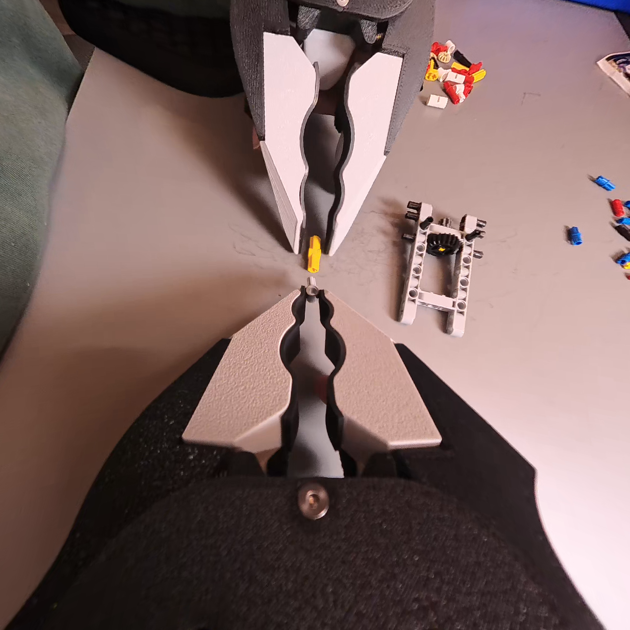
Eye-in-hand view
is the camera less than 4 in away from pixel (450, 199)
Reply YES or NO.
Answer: NO
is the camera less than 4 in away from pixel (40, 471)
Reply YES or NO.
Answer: NO
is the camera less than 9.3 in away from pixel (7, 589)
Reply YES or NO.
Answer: YES
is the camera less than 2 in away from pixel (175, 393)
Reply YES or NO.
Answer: NO
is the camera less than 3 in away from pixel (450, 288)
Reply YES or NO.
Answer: NO
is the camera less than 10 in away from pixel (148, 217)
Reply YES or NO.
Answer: YES
